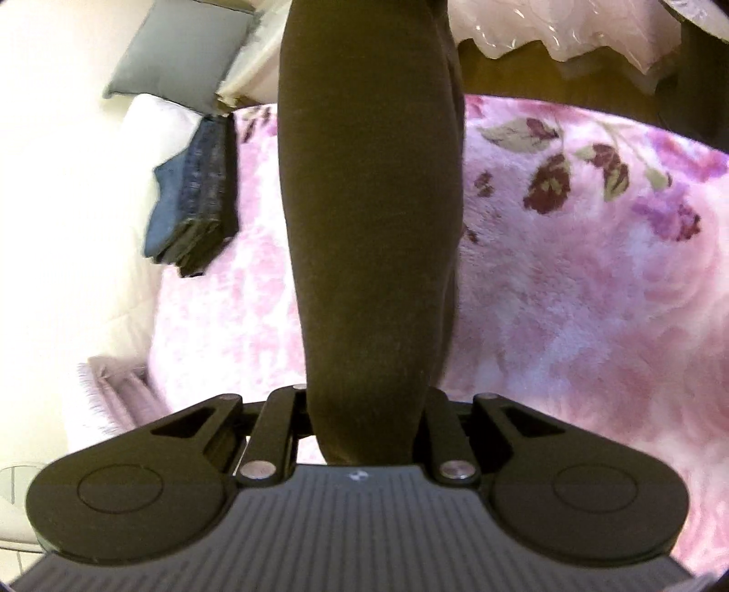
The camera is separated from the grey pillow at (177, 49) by 64.3 cm.
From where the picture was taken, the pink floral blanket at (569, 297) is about 23.9 cm away.
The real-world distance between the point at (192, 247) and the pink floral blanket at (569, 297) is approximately 66.2 cm.
